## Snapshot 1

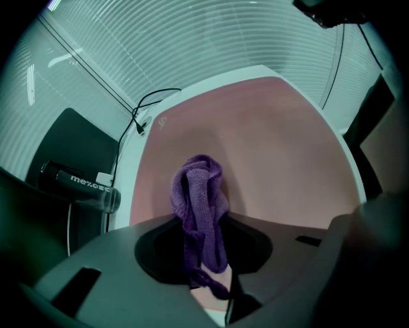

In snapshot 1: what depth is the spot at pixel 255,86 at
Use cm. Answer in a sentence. I'd estimate 18.0 cm.
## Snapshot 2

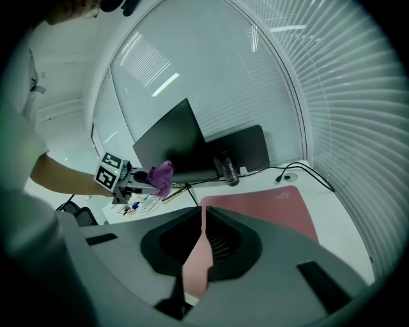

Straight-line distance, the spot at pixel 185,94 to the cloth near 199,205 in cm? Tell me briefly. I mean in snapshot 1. Roughly 35.3 cm in a straight line.
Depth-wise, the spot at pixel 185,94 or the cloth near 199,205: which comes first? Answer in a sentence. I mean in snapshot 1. The cloth near 199,205 is in front.
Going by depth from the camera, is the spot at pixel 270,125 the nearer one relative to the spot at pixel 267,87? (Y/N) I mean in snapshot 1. Y
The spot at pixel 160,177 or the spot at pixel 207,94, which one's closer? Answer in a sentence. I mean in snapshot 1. The spot at pixel 160,177 is nearer.
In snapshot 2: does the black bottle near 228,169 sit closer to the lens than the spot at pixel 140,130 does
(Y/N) Y
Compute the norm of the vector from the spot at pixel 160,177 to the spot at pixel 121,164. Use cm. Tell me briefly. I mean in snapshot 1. Somewhere around 21.6 cm.
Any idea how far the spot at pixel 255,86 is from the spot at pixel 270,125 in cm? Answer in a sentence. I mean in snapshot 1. They're about 14.0 cm apart.
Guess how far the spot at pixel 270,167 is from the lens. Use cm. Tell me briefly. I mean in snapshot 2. Roughly 43.1 cm from the viewpoint.
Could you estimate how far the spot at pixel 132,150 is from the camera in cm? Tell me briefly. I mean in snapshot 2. Roughly 90.3 cm.
